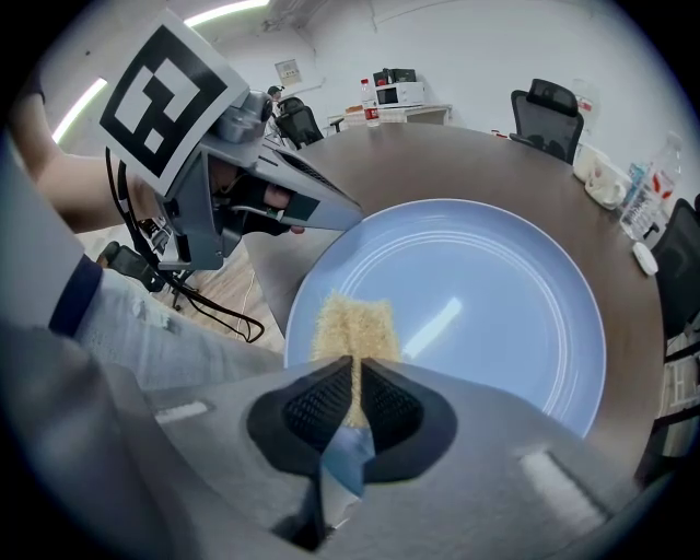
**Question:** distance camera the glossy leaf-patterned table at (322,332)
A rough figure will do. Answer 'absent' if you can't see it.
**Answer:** absent

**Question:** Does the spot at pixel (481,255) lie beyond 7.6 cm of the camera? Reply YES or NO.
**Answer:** YES

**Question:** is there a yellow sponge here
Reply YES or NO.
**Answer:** YES

